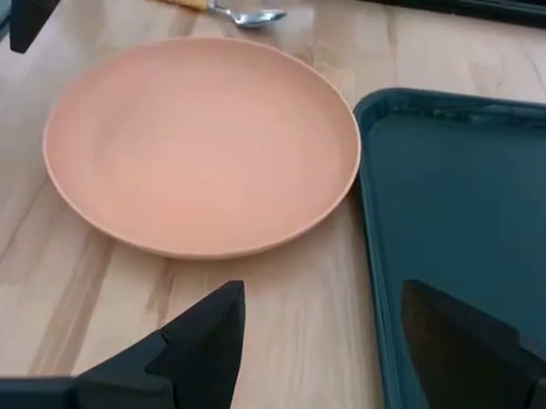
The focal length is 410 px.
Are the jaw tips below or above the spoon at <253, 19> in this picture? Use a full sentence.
The jaw tips appear below the spoon at <253, 19> in the picture.
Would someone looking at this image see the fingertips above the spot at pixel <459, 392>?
Yes.
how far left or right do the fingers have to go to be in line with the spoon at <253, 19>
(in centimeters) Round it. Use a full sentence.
The lateral move that lines the hand up with the spoon at <253, 19> is 4 centimeters left.
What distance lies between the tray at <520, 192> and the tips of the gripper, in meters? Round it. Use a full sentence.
The distance from the fingertips to the tray at <520, 192> is 0.33 meters.
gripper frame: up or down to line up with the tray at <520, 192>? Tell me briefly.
It's down.
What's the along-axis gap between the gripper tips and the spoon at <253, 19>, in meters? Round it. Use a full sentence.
In the gripper's forward direction, the gap from the tips to the spoon at <253, 19> measures 0.41 meters.
